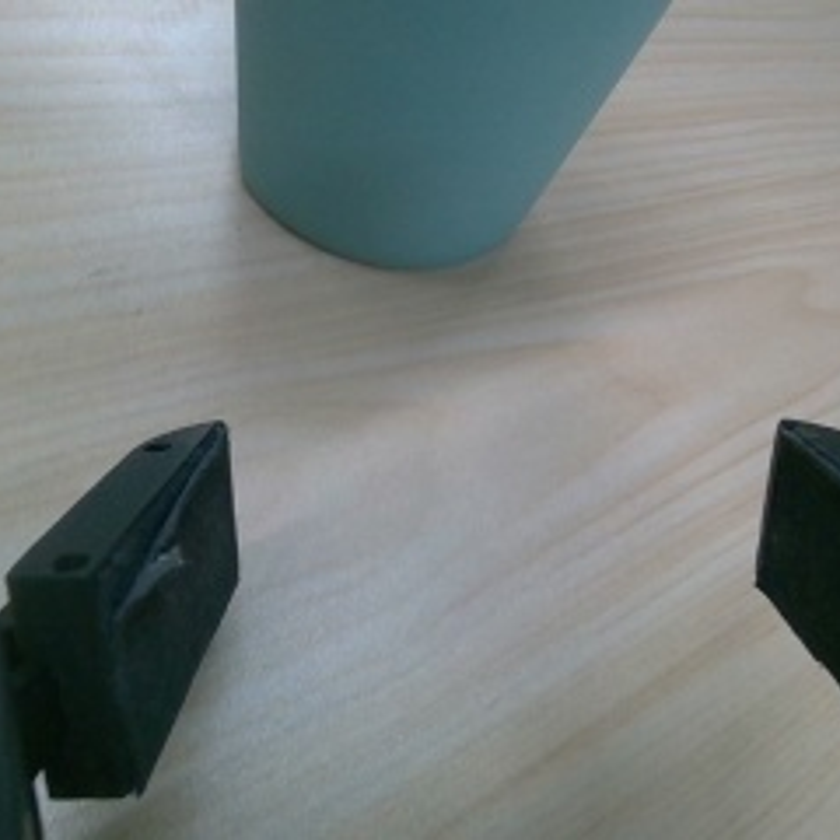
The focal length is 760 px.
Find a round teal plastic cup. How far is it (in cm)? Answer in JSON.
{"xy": [421, 103], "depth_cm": 12.4}
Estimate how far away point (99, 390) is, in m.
0.130
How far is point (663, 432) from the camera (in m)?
0.161
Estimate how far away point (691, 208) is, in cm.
20.7
